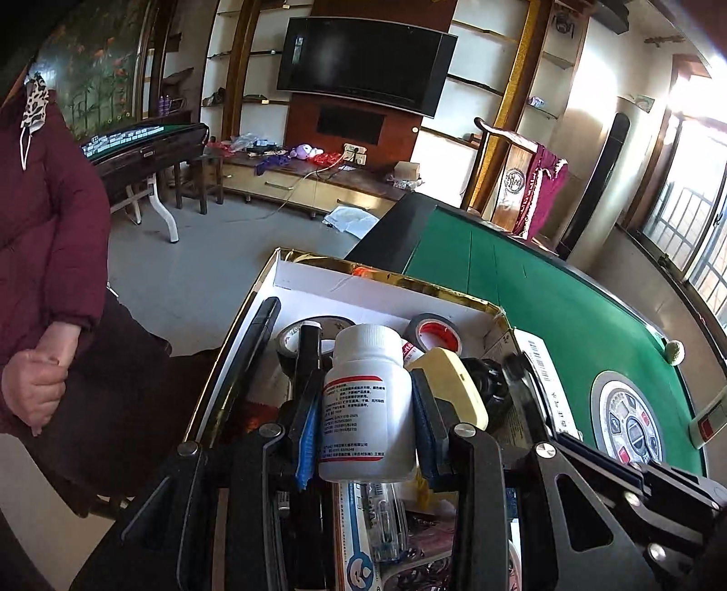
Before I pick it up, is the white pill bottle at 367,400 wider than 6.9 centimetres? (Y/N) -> N
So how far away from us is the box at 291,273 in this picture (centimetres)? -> Approximately 22 centimetres.
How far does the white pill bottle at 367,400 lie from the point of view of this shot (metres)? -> The camera is 0.09 metres from the white pill bottle at 367,400.
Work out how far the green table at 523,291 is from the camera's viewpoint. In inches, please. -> It's roughly 15 inches from the lens.
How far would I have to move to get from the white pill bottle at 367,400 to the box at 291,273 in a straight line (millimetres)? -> Roughly 156 millimetres.
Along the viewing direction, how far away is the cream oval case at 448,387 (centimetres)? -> That's 15 centimetres.
